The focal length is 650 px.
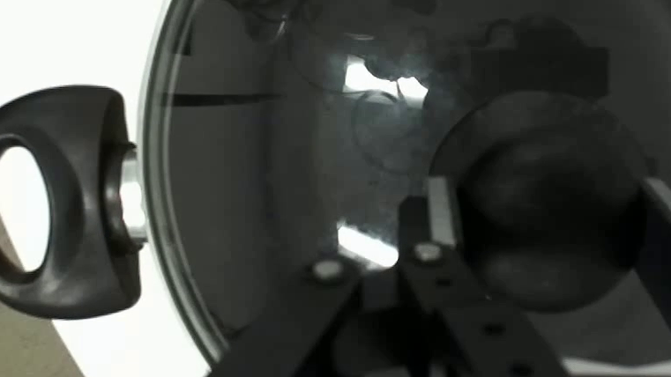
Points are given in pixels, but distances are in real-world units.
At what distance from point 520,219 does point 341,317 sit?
0.204 ft

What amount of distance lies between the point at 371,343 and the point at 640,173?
8.2 cm

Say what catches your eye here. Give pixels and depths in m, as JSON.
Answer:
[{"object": "black knob", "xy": [550, 237], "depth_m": 0.153}]

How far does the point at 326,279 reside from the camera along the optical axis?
0.390 feet

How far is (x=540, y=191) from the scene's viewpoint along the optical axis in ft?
0.498

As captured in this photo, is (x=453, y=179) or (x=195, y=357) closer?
(x=453, y=179)

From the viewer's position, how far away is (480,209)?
15.6 cm

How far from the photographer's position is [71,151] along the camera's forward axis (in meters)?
0.236

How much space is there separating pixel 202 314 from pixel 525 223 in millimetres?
118

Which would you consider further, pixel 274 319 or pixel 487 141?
pixel 487 141

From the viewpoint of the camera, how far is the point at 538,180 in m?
0.152

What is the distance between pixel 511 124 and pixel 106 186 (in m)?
0.150

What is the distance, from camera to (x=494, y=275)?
15.7 centimetres

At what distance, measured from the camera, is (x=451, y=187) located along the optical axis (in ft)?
0.516

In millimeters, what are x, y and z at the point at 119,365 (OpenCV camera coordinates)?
(-113, 94, 372)

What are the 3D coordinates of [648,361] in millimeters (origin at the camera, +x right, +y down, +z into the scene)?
(106, 59, 211)

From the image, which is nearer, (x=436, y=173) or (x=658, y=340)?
(x=436, y=173)

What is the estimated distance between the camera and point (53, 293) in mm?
241
